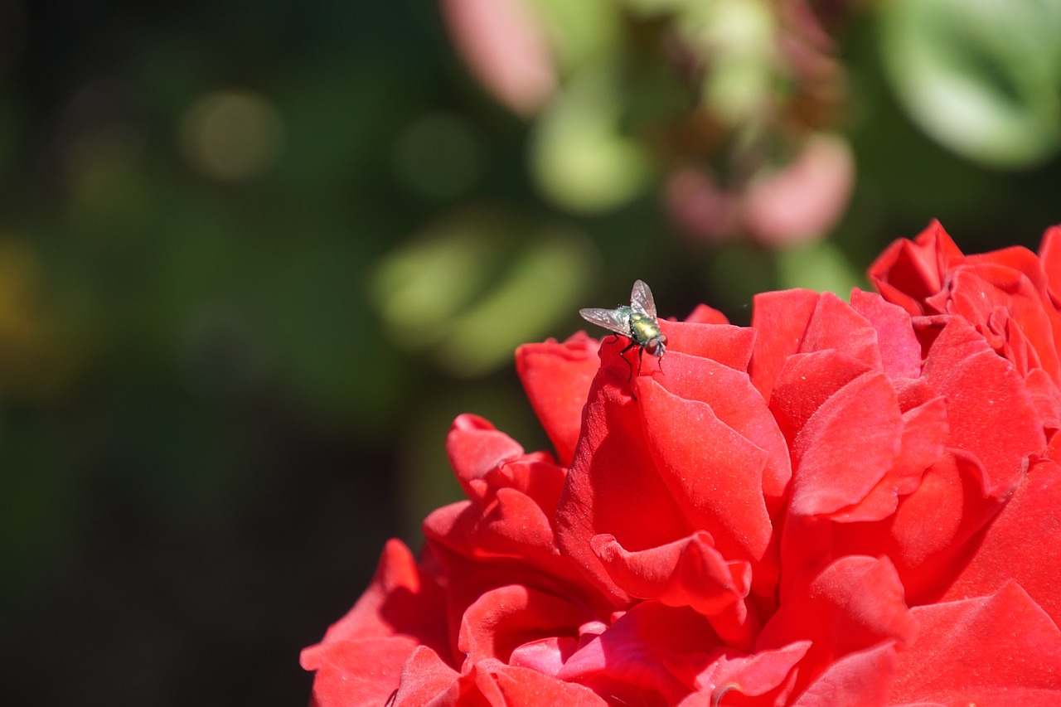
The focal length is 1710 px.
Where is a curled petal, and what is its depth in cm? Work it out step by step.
Location: (984, 403)
Opposite edges: (946, 326), (1019, 472)
Size in pixels = √((1019 - 946)² + (472 - 326)²) = 163 px
Actual size ≈ 1.9 cm
Distance from the camera = focal length · actual size / size in pixels = 1710 · 1.9 / 163 = 19.9 cm
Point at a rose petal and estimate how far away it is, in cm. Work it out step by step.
Location: (709, 472)
Opposite edges: (654, 384), (764, 556)
Size in pixels = √((764 - 654)² + (556 - 384)²) = 204 px
Actual size ≈ 2.3 cm
Distance from the camera = focal length · actual size / size in pixels = 1710 · 2.3 / 204 = 19.3 cm
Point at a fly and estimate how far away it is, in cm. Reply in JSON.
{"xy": [632, 324], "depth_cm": 19.9}
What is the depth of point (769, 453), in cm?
19.6
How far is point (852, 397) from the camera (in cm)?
19.2
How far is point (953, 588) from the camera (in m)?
0.195
